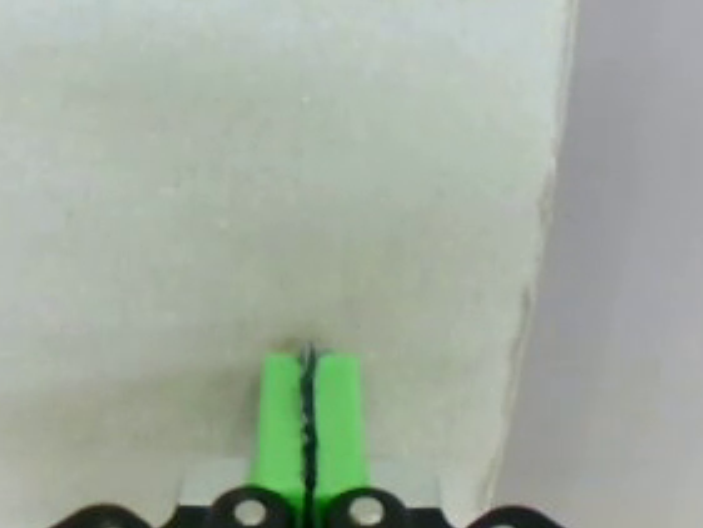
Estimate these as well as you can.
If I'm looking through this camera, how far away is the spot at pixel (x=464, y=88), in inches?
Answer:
5.4 in.
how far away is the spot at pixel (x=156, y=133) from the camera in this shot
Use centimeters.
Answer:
13.6 cm.
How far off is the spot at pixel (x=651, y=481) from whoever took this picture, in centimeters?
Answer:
30.8 cm.
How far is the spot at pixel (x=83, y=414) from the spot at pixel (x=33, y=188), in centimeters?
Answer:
4.2 cm.
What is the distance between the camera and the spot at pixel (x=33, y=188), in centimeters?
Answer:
13.8 cm.
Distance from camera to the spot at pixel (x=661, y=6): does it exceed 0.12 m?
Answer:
Yes.
